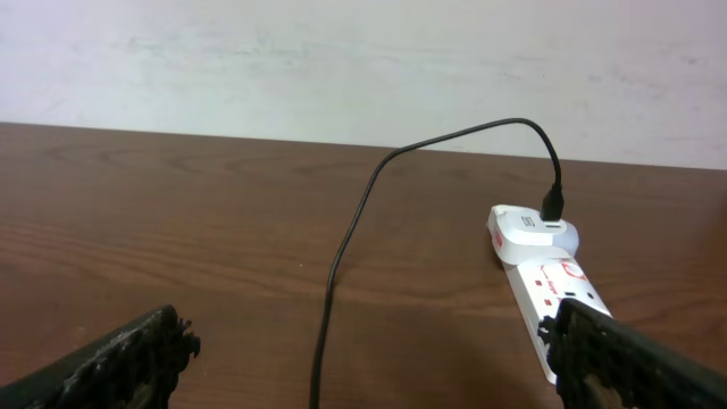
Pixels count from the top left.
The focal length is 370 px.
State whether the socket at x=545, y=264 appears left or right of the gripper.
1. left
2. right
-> 2
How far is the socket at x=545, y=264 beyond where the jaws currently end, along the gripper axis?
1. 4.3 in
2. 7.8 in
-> 2
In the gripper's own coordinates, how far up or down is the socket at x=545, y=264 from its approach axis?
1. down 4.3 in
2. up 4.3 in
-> 1
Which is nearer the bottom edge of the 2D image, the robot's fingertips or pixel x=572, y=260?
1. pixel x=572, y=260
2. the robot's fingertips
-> 2
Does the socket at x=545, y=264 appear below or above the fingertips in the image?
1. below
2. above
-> 2
